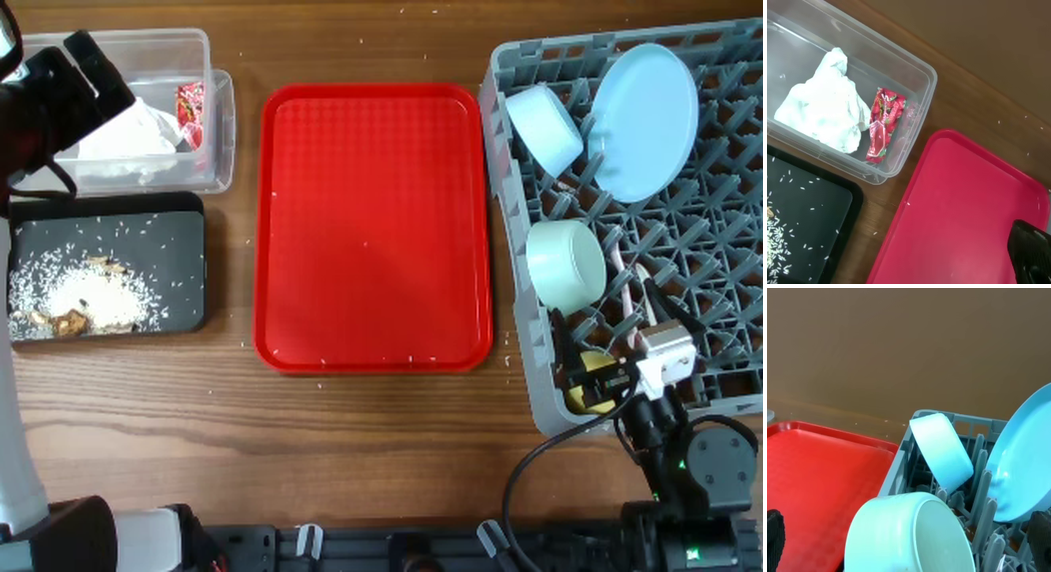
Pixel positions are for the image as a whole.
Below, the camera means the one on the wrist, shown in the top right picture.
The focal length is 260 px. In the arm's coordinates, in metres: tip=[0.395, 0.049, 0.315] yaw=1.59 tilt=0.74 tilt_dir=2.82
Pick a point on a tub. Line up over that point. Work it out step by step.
Tub: at (926, 75)
Where the gripper would land: (824, 209)
Offset right in the picture ≈ 0.133 m
Offset up in the picture ≈ 0.203 m
Picture right, in the arm's axes = (cos(yaw), sin(yaw)) = (cos(1.59), sin(1.59)) = (-0.019, 1.000)
Picture up, in the arm's axes = (-sin(yaw), cos(yaw)) = (-1.000, -0.019)
Move = offset right × picture right + offset up × picture up = 0.133 × (-0.019, 1.000) + 0.203 × (-1.000, -0.019) = (-0.206, 0.129) m
Target = tip + move = (0.395, 0.049) + (-0.206, 0.129) = (0.189, 0.178) m
Distance to move = √((-0.206)² + 0.129²) = 0.243 m
Lined up already (within 0.02 m)? 0.243 ≥ 0.02, so no
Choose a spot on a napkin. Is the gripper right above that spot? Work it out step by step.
Napkin: at (823, 106)
Where the gripper would land: (824, 209)
Offset right in the picture ≈ -0.014 m
Offset up in the picture ≈ 0.155 m
Picture right, in the arm's axes = (cos(yaw), sin(yaw)) = (cos(1.59), sin(1.59)) = (-0.019, 1.000)
Picture up, in the arm's axes = (-sin(yaw), cos(yaw)) = (-1.000, -0.019)
Move = offset right × picture right + offset up × picture up = -0.014 × (-0.019, 1.000) + 0.155 × (-1.000, -0.019) = (-0.155, -0.017) m
Target = tip + move = (0.395, 0.049) + (-0.155, -0.017) = (0.240, 0.032) m
Distance to move = √((-0.155)² + (-0.017)²) = 0.156 m
Lined up (within 0.02 m)? 0.156 ≥ 0.02, so no
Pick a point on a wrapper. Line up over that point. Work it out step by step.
Wrapper: at (885, 122)
Where the gripper would land: (824, 209)
Offset right in the picture ≈ 0.094 m
Offset up in the picture ≈ 0.148 m
Picture right, in the arm's axes = (cos(yaw), sin(yaw)) = (cos(1.59), sin(1.59)) = (-0.019, 1.000)
Picture up, in the arm's axes = (-sin(yaw), cos(yaw)) = (-1.000, -0.019)
Move = offset right × picture right + offset up × picture up = 0.094 × (-0.019, 1.000) + 0.148 × (-1.000, -0.019) = (-0.150, 0.091) m
Target = tip + move = (0.395, 0.049) + (-0.150, 0.091) = (0.245, 0.140) m
Distance to move = √((-0.150)² + 0.091²) = 0.175 m
Lined up already (within 0.02 m)? 0.175 ≥ 0.02, so no
